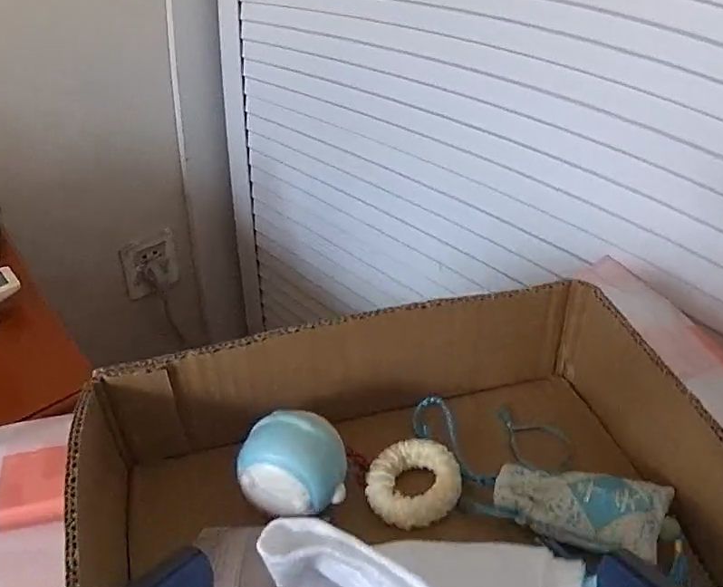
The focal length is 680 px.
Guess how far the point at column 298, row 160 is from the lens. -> approximately 79.2 cm
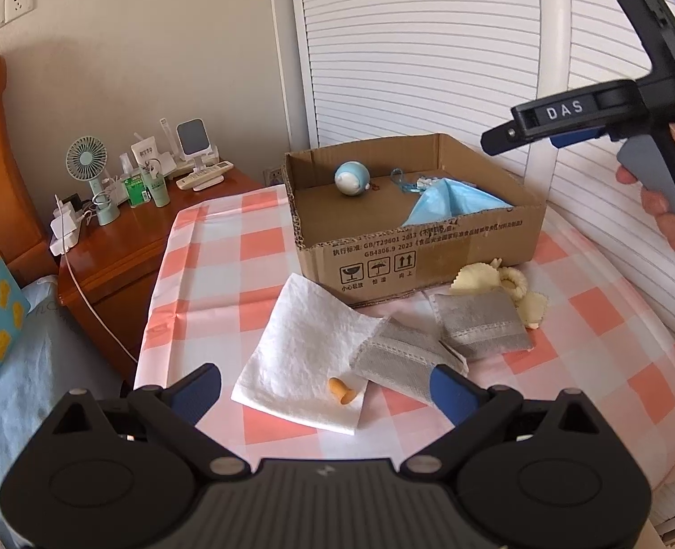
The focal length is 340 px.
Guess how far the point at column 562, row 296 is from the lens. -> approximately 29.5 cm
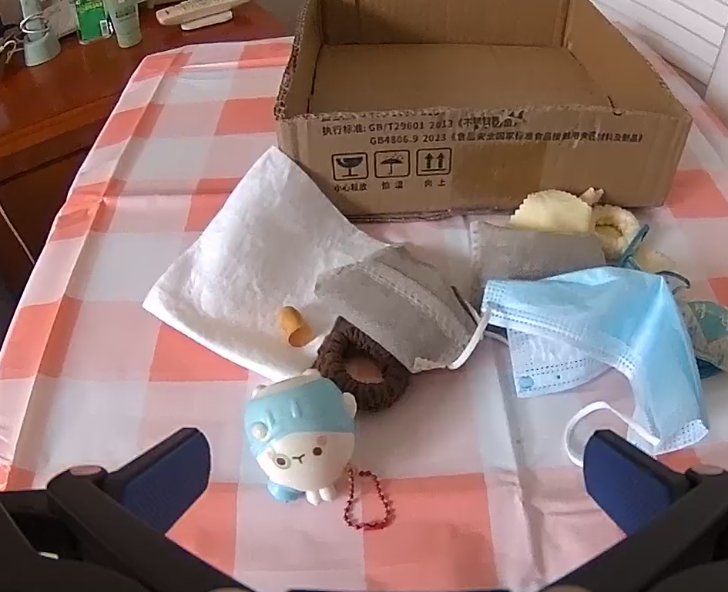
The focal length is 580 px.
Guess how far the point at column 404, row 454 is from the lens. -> approximately 25.4 cm
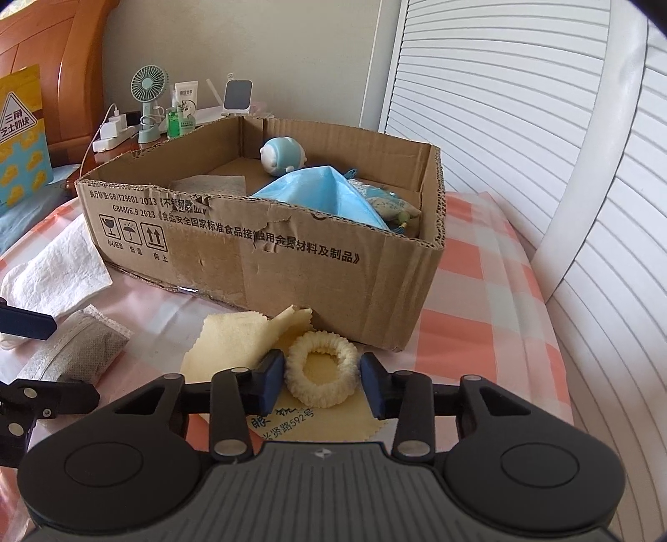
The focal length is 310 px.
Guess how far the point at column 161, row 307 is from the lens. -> approximately 18.7 cm
